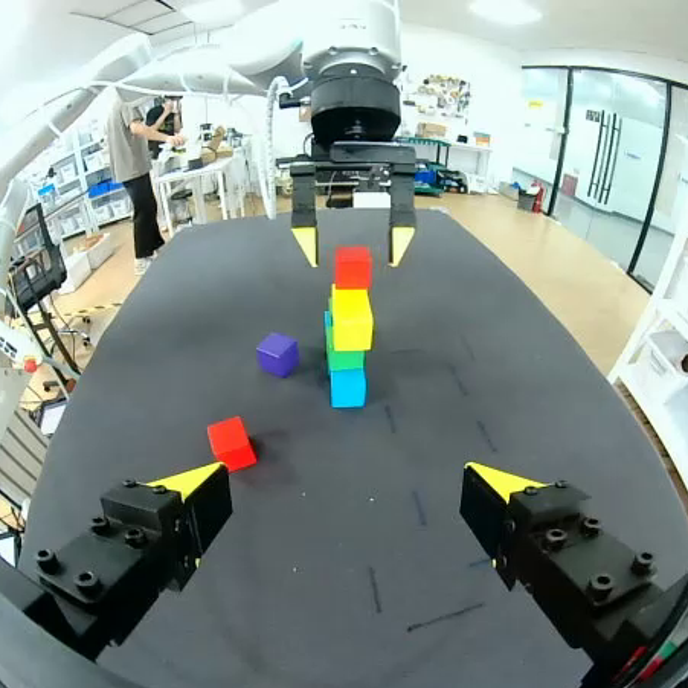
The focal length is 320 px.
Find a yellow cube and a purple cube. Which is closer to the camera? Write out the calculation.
Yellow cube: pixel (350, 304), depth ≈ 26.6 cm
Purple cube: pixel (278, 350), depth ≈ 31.2 cm
Depths: 26.6 < 31.2
Closer: yellow cube
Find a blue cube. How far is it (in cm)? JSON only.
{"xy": [350, 385], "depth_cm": 28.7}
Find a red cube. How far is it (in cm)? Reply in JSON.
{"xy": [228, 435], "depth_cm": 23.5}
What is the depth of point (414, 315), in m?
0.413
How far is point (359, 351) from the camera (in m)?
0.270
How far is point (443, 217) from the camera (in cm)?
72.8
